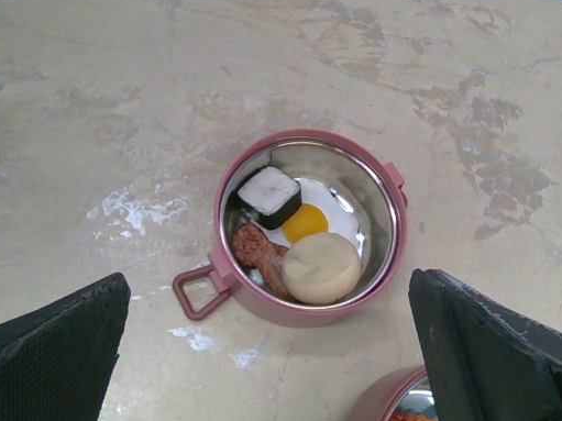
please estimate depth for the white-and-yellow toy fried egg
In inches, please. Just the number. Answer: 15.9
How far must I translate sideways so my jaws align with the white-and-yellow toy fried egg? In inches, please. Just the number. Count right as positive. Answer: 0.9
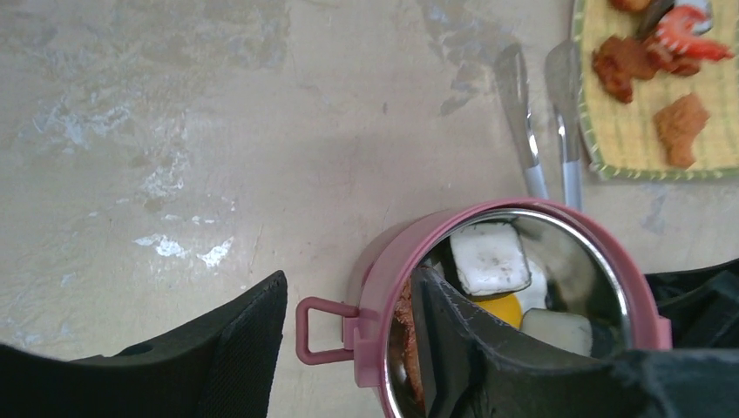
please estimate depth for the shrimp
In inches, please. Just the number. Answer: 14.4
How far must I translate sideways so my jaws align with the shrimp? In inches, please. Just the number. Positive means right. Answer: 12.1
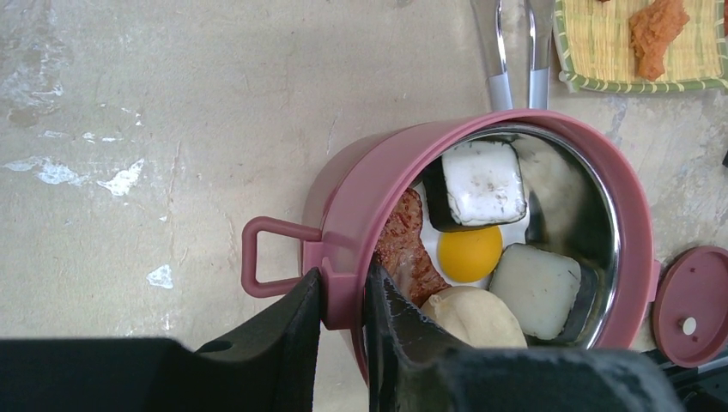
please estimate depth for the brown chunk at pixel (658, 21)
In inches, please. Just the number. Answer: 12.5
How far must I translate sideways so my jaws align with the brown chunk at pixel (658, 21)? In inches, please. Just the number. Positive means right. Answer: 10.3
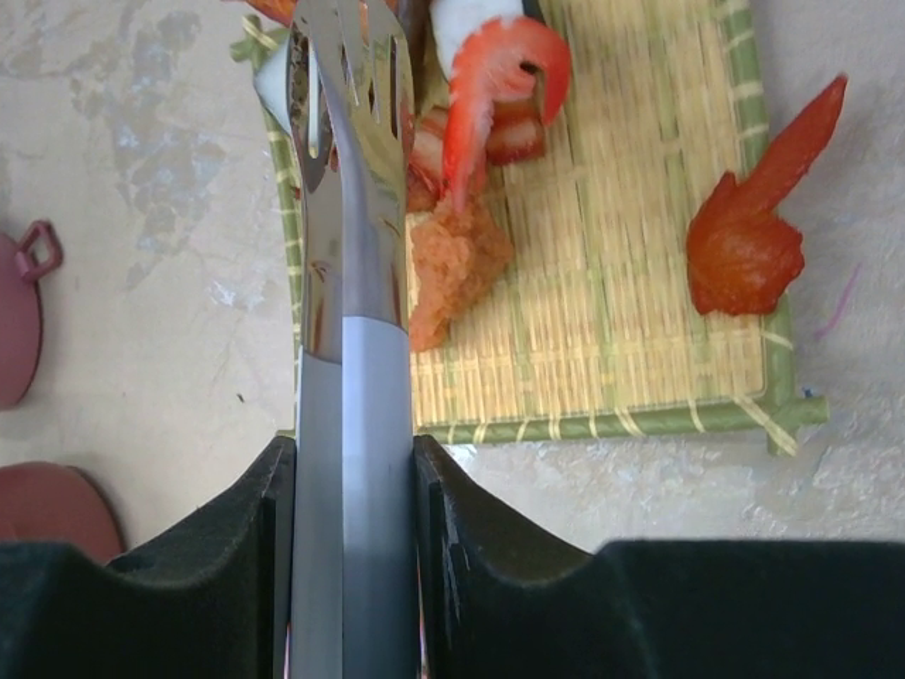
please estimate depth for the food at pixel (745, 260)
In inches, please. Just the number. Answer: 7.8
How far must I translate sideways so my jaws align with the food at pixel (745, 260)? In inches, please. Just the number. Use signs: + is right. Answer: 5.0
